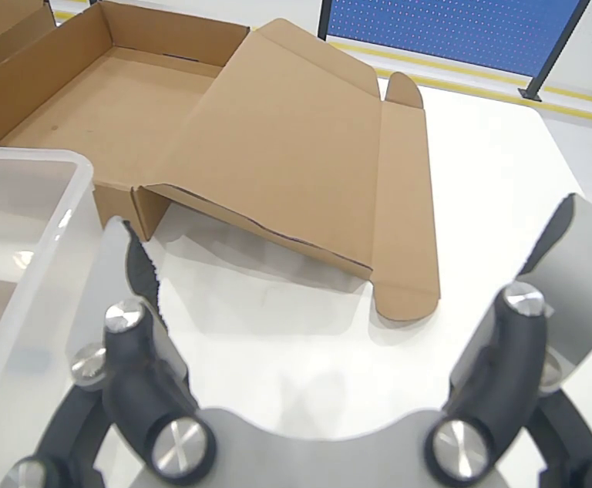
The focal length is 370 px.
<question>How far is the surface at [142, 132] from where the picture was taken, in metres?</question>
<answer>0.418 m.</answer>
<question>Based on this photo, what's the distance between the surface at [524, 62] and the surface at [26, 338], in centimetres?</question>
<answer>270.8 cm.</answer>
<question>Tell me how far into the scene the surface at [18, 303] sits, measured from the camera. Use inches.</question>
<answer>7.9 in.</answer>
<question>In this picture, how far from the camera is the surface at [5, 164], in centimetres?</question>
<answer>25.6 cm.</answer>
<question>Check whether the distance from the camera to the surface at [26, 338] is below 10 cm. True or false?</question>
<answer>False.</answer>
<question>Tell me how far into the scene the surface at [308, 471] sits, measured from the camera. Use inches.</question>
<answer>2.4 in.</answer>
